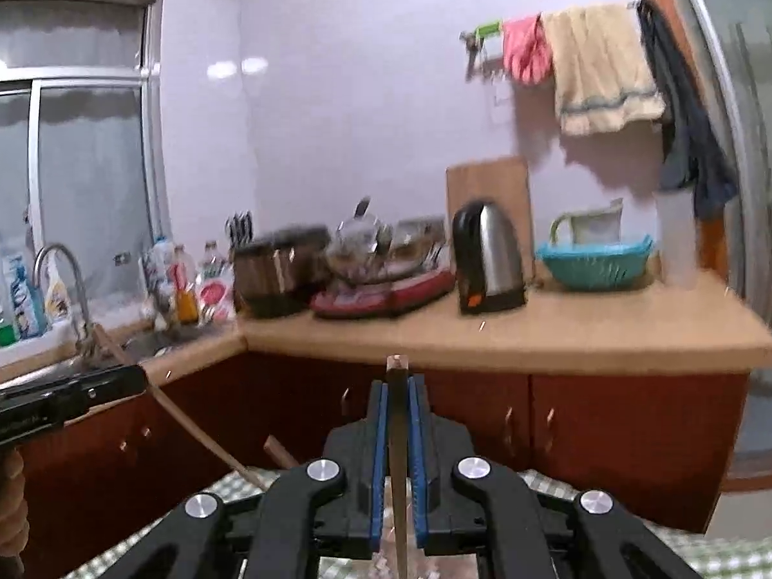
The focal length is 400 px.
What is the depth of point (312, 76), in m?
1.36
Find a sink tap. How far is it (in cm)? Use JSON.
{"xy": [84, 337], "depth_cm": 92.9}
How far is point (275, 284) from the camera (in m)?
1.06
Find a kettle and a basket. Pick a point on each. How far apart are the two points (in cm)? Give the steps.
Kettle: at (491, 281), depth ≈ 76.7 cm
Basket: at (602, 267), depth ≈ 75.2 cm
Gap in the image plane ≈ 24.8 cm
Depth gap = 76.7 - 75.2 = 1.5 cm
Total distance = √(gap in the image plane² + depth gap²) = √(24.8² + 1.5²) = 24.8 cm
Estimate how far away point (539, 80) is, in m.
0.86
